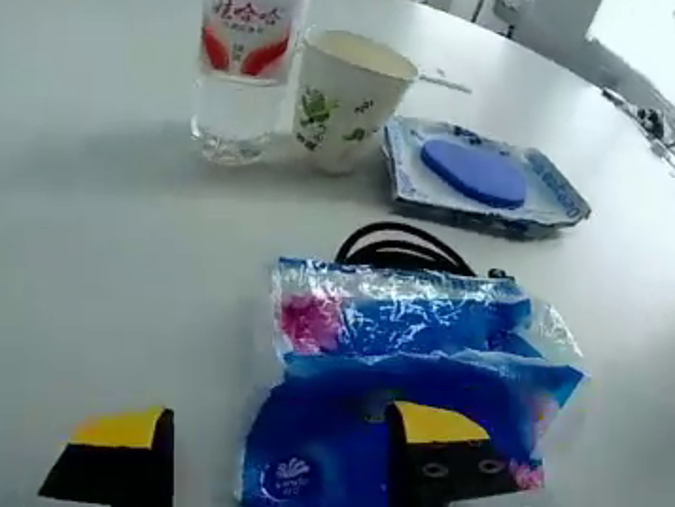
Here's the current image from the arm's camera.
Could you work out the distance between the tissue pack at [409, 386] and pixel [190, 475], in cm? The distance is about 8.7 centimetres.
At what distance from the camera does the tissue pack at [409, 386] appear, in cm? Estimated at 14.1 centimetres.
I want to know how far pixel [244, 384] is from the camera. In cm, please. Somewhere near 15.4 centimetres.
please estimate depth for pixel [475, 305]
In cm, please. 17.7 centimetres.
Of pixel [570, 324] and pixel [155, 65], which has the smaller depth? Pixel [570, 324], it seems.
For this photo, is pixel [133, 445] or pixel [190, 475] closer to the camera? Pixel [133, 445].
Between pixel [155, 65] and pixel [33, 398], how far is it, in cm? Around 29.5 centimetres.
